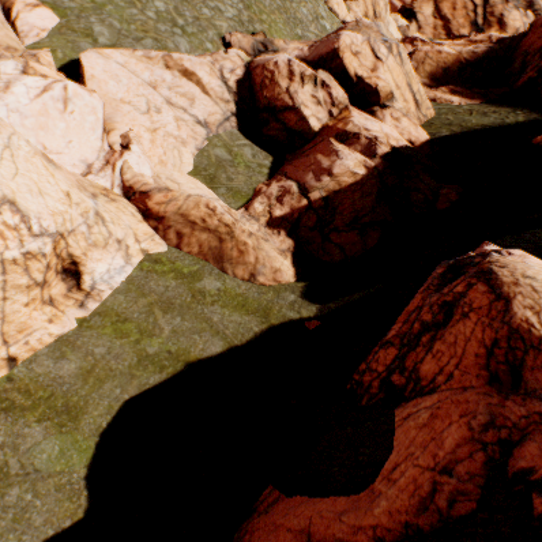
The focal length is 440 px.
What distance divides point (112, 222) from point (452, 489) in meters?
13.1

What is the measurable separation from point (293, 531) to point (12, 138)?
12655 millimetres

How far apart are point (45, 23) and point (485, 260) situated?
24612 mm

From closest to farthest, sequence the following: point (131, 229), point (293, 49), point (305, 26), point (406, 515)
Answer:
1. point (406, 515)
2. point (131, 229)
3. point (293, 49)
4. point (305, 26)

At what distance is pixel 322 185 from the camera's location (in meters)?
20.0

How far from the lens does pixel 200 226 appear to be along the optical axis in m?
17.5

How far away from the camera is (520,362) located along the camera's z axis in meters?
8.12

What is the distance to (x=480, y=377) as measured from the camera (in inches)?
333

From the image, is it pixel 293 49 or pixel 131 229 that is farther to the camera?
pixel 293 49

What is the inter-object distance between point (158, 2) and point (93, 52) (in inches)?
395

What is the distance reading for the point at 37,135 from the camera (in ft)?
52.5

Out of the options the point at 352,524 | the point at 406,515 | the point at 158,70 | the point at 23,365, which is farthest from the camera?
the point at 158,70

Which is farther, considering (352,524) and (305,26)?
(305,26)

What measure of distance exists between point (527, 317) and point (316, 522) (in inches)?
220

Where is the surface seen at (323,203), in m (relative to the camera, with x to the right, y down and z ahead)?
(2.46, -3.21, 19.88)

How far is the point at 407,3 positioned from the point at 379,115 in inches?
1905

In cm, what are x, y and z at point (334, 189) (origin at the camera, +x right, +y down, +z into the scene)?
(299, -386, 1993)

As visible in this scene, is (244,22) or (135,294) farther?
(244,22)

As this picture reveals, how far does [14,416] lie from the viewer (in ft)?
40.1

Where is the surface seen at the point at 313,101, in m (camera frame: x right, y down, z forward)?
(2.53, -9.95, 24.29)

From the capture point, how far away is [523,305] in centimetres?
854

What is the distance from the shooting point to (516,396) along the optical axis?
7755 mm

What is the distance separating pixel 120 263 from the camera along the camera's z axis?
15951 mm
